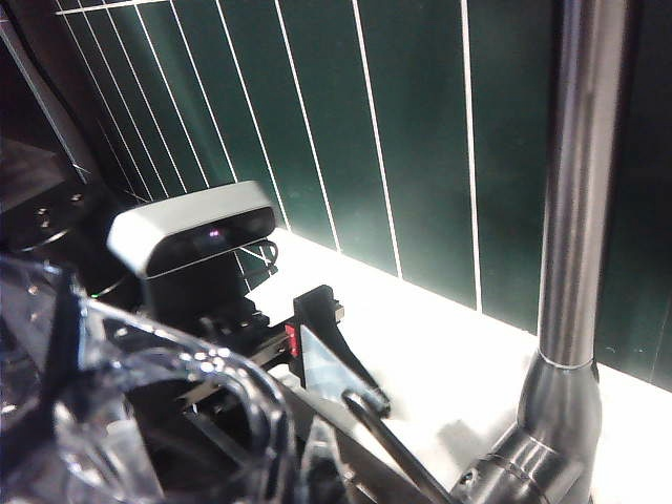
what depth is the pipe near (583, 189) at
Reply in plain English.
The z-distance from the camera to the pipe near (583, 189) is 6.4 inches.
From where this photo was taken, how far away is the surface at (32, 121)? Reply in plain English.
In camera coordinates, the surface at (32, 121) has a depth of 30.7 inches.
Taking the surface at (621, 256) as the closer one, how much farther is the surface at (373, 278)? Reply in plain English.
The surface at (373, 278) is farther from the camera than the surface at (621, 256) by 7.2 inches.
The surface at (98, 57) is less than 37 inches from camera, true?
yes
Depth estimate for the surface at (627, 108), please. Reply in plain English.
The depth of the surface at (627, 108) is 5.8 inches.
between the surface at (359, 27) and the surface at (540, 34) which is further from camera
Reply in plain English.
Checking the surface at (359, 27) against the surface at (540, 34), the farther from the camera turns out to be the surface at (359, 27).
